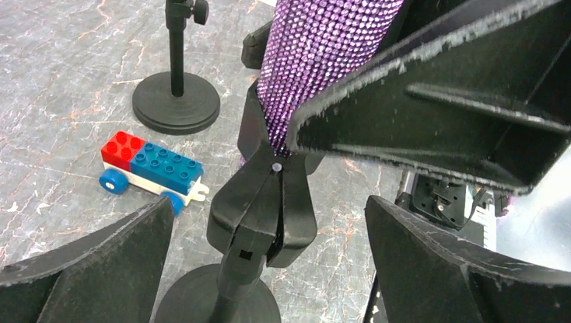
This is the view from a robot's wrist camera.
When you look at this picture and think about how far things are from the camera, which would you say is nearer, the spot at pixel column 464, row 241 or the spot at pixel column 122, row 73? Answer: The spot at pixel column 464, row 241
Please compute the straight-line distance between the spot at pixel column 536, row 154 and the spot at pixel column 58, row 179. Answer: Approx. 39.5 cm
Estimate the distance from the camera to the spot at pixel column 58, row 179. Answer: Approx. 34.2 cm
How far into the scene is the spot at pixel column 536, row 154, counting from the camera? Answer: Approx. 10.4 cm
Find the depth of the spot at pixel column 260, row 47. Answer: Approx. 15.1 cm
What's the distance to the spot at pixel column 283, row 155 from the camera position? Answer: Approx. 13.6 cm
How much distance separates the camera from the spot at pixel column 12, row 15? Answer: Approx. 49.3 cm
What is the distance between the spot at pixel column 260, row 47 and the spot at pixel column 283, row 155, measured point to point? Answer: Approx. 5.2 cm
